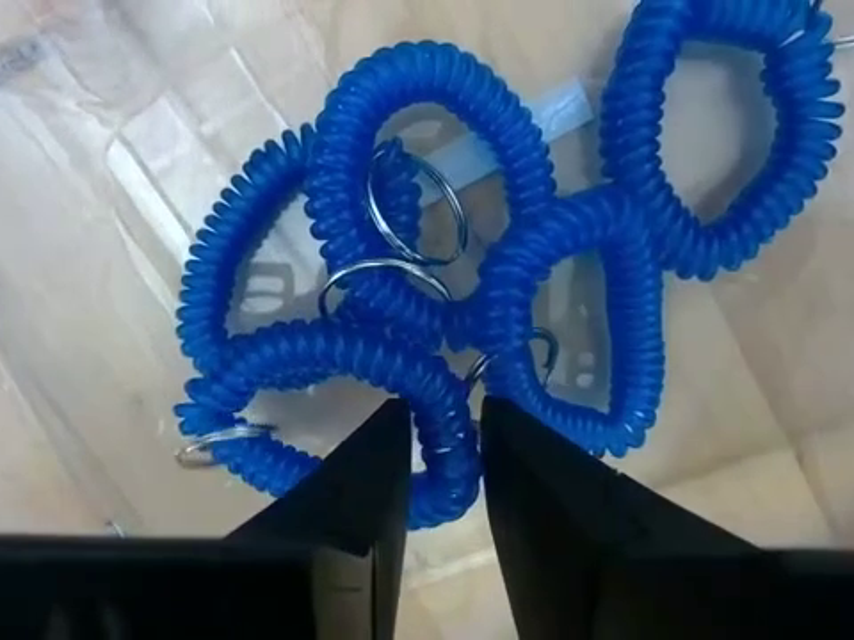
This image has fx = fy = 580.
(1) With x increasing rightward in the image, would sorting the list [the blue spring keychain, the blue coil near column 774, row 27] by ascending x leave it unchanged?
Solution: yes
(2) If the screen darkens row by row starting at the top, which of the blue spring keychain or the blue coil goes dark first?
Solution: the blue coil
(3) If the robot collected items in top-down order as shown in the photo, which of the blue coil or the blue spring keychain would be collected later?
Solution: the blue spring keychain
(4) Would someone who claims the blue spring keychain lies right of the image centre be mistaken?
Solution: no
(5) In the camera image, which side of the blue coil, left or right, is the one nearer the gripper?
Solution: left
